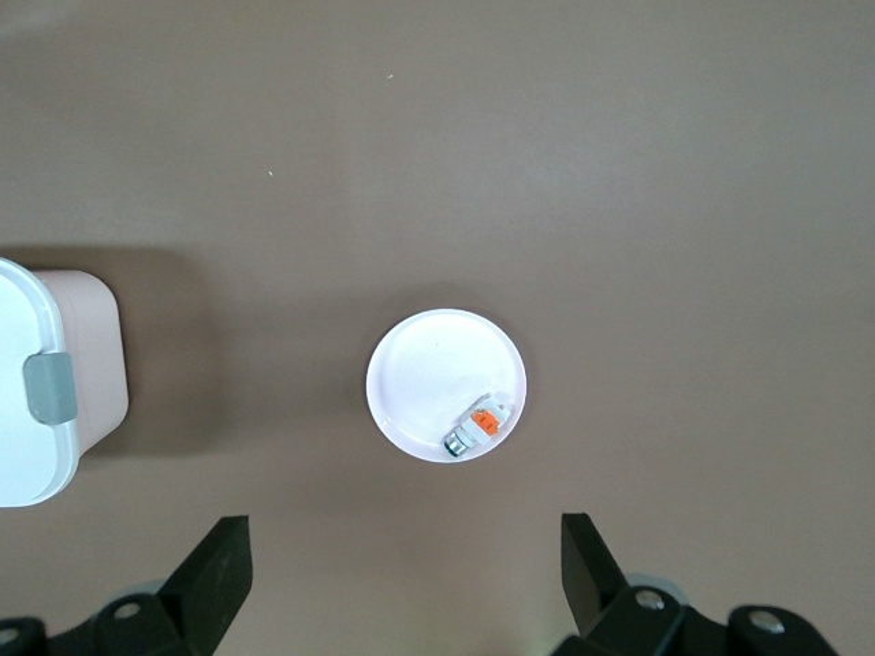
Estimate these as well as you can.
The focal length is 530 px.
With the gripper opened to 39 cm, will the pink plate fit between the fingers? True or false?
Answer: True
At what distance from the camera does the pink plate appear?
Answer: 62.2 cm
